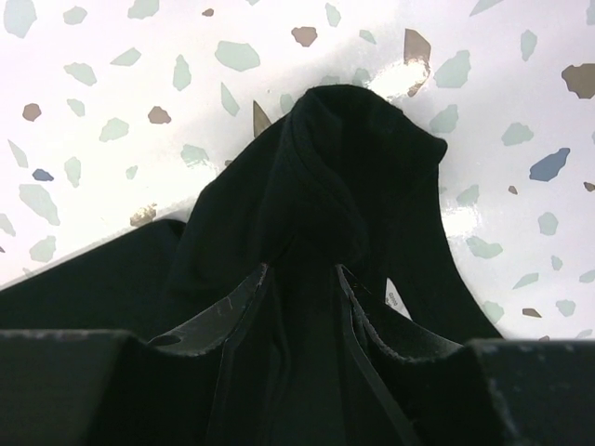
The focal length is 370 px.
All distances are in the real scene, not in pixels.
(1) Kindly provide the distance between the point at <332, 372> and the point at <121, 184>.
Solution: 15.0 centimetres.
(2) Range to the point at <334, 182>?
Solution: 14.8 centimetres.
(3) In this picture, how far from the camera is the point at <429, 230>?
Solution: 17.9 centimetres.
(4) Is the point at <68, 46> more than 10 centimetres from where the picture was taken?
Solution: Yes.
